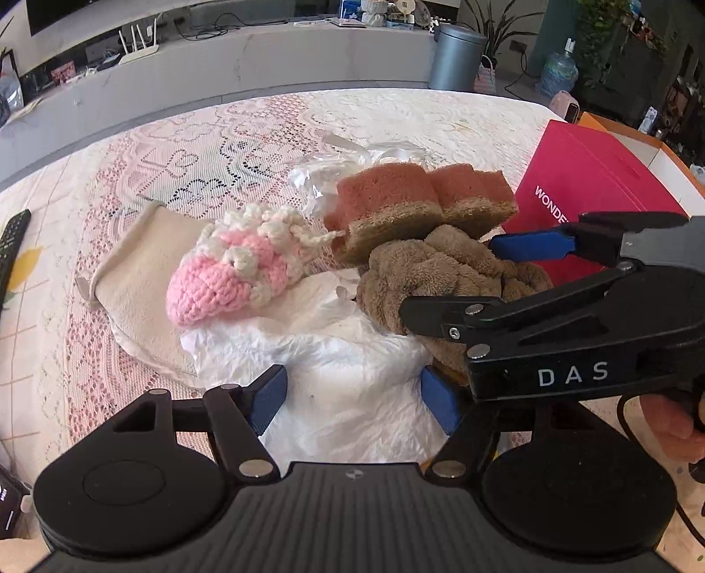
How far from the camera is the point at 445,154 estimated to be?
0.344 metres

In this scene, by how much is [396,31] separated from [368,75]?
0.291 metres

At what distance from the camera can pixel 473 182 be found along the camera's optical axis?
178 mm

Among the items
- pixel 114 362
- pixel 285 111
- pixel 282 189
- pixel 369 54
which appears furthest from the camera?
pixel 369 54

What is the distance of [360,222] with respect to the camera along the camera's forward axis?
16.2cm

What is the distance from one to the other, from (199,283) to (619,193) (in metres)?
0.255

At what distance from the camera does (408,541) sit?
4.2 cm

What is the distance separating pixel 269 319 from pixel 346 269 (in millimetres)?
52

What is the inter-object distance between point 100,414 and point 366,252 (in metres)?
0.199

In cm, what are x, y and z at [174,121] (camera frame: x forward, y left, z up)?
(34.9, 24.1, 23.1)

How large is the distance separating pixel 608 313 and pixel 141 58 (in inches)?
66.24

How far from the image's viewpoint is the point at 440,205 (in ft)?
0.553

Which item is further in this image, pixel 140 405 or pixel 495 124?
pixel 495 124

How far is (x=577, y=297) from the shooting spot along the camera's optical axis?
0.091m

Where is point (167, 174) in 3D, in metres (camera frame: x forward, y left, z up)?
(0.285, 0.193, 0.124)

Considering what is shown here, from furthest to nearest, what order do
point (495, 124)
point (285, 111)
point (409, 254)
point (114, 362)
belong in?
point (495, 124) → point (285, 111) → point (114, 362) → point (409, 254)

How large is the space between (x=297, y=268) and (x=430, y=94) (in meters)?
0.445

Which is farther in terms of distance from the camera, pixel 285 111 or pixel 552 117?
pixel 552 117

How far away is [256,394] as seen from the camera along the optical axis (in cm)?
10.5

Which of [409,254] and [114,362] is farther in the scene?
[114,362]

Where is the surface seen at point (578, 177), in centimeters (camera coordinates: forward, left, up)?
(18.5, -16.2, 8.4)

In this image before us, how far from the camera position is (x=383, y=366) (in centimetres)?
12.9

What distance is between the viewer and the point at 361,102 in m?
0.406
